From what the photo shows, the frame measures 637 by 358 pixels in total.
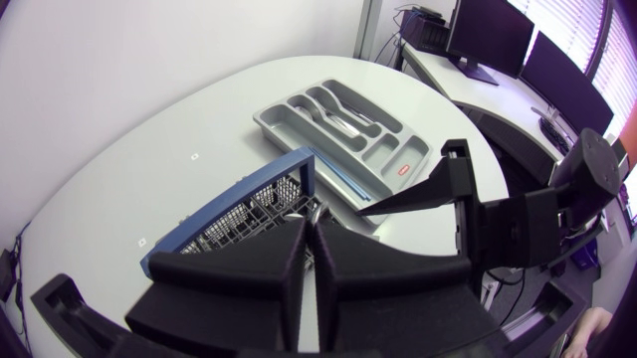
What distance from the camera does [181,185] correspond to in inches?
16.95

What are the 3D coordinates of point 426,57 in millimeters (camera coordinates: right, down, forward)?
(643, -577, 1021)

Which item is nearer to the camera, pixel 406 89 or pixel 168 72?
pixel 168 72

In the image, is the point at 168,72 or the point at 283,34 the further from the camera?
the point at 283,34

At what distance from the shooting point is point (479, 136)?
62.0 centimetres

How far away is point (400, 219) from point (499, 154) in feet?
6.31

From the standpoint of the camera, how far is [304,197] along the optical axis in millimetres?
299

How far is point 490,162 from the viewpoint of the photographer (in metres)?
0.55

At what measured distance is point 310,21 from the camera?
0.84m

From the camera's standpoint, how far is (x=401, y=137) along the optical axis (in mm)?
509

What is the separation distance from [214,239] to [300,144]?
31.6 cm

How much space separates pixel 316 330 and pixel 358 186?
0.29m

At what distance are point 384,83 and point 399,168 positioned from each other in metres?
0.40

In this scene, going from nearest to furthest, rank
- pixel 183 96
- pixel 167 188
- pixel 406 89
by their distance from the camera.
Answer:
pixel 167 188 → pixel 183 96 → pixel 406 89

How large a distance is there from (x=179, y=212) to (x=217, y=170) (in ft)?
0.41

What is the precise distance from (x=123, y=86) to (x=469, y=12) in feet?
4.61

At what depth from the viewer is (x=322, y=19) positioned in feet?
2.92

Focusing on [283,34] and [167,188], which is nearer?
[167,188]

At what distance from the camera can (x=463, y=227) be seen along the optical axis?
0.13m

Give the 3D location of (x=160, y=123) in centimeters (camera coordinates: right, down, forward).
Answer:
(-43.3, -11.2, 54.9)

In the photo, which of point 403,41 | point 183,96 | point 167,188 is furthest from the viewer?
point 403,41

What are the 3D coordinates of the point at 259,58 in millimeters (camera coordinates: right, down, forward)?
(-192, -400, 787)

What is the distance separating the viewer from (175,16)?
1.473ft
